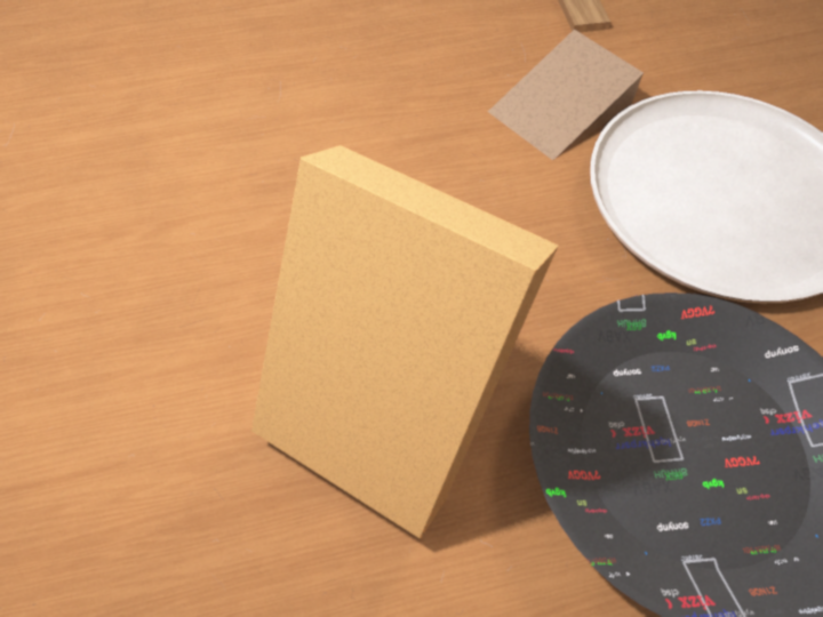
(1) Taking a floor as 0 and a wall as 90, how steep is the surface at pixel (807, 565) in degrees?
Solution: 28
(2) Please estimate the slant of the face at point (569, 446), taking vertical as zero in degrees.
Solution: 62
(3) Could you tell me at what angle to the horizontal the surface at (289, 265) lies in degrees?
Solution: 60
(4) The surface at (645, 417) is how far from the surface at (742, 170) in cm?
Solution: 22.9
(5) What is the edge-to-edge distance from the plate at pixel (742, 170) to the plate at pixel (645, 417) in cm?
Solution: 1.3
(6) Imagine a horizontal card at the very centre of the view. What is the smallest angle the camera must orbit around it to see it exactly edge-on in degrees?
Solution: 59
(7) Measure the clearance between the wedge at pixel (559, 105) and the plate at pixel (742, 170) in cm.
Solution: 0.9
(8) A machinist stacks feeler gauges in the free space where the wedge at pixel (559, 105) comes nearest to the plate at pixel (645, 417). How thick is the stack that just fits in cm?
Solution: 14.4
